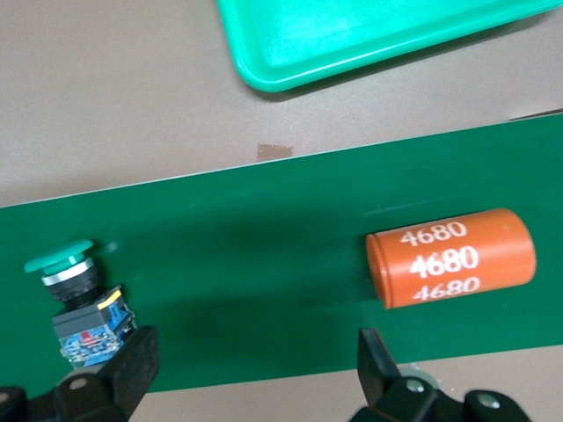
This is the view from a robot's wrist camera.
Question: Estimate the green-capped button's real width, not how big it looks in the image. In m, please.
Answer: That'd be about 0.014 metres.

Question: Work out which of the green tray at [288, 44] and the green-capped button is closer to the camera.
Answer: The green-capped button is closer to the camera.

